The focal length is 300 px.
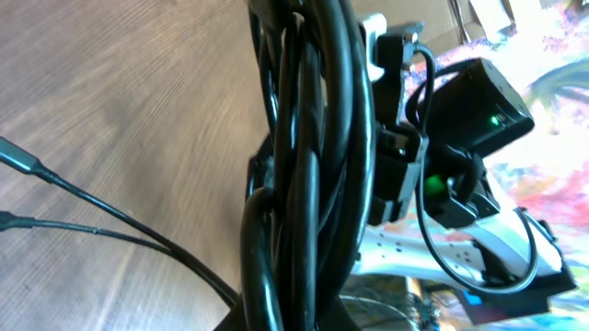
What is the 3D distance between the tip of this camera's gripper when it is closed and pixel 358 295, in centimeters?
151.4

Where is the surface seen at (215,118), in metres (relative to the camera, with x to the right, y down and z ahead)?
(-0.141, -0.085, 0.531)

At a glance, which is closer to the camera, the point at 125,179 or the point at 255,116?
the point at 125,179

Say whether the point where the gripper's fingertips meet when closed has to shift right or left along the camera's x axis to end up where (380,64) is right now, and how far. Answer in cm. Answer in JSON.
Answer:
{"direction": "right", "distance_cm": 5.6}

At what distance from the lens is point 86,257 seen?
299mm

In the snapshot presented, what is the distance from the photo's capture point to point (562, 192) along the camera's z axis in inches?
42.80

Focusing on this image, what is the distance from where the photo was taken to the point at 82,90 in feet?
1.129

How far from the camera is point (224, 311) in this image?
0.427m

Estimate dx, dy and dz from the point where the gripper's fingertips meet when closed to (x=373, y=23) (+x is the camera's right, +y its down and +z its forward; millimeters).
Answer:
(48, -121, 86)

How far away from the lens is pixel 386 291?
1.354 metres

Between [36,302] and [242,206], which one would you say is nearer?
[36,302]

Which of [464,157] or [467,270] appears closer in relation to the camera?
[464,157]

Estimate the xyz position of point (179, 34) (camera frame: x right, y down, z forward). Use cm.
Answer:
(-20.1, -22.7, 51.2)

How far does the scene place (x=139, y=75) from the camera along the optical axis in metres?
0.417

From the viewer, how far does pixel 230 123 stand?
22.17 inches

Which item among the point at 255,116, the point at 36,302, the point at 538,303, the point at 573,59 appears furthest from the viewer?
the point at 573,59

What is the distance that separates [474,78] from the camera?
0.725 feet

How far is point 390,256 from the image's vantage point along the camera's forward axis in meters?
0.428

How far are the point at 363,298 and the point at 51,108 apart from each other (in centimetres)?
144.5

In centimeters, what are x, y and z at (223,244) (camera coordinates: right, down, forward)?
(-11.2, 12.1, 46.3)

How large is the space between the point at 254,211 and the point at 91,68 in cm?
40.0

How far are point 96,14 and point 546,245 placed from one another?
65.4 cm

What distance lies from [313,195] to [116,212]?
1.142 feet

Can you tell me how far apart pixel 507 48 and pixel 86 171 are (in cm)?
93.4

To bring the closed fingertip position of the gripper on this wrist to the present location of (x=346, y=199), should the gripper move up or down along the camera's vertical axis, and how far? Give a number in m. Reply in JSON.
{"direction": "up", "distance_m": 0.027}

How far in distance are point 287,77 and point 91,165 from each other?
0.339 m

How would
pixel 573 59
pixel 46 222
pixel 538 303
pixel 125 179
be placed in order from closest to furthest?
pixel 46 222 → pixel 125 179 → pixel 538 303 → pixel 573 59
